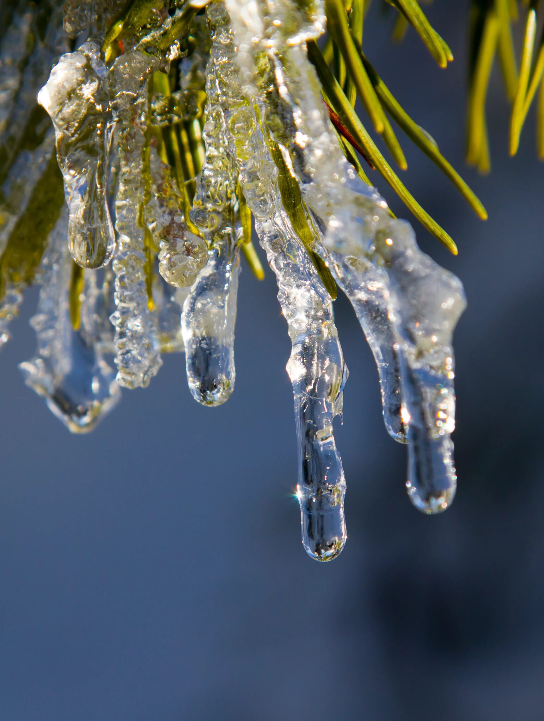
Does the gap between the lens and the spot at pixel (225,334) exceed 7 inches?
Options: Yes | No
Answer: No
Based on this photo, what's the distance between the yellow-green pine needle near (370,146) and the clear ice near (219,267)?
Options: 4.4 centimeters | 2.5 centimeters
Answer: 2.5 centimeters
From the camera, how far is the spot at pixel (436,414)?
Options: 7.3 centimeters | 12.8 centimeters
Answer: 7.3 centimeters
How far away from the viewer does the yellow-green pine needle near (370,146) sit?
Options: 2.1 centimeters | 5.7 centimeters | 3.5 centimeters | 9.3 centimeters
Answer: 9.3 centimeters
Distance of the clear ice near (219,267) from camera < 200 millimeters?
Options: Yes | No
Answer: Yes
